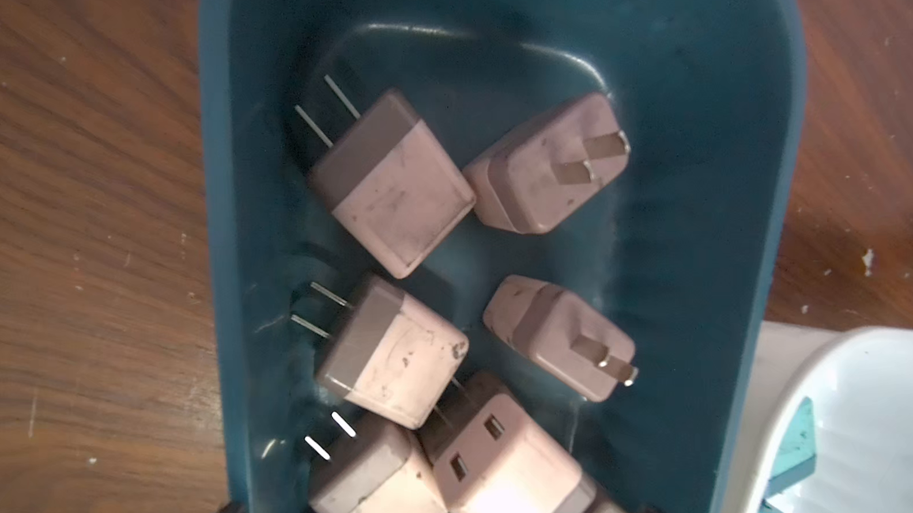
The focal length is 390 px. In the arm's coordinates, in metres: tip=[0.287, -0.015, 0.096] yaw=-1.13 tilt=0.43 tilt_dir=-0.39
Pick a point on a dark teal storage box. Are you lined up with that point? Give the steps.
Dark teal storage box: at (494, 14)
Spot straight below the gripper: (393, 401)
Error right in the image ≈ 0.044 m
Error up in the image ≈ 0.128 m
Image right, in the arm's axes = (cos(yaw), sin(yaw)) = (cos(-1.13), sin(-1.13)) = (0.427, -0.904)
Image up, in the arm's axes = (-sin(yaw), cos(yaw)) = (0.904, 0.427)
Move = error right * image right + error up * image up = 0.044 * (0.427, -0.904) + 0.128 * (0.904, 0.427) = (0.135, 0.015) m
Goal = tip + move = (0.287, -0.015) + (0.135, 0.015) = (0.422, 0.000) m
Distance to move = sqrt(0.135^2 + 0.015^2) = 0.136 m
Lined up (within 0.02 m)? 0.136 >= 0.02, so no
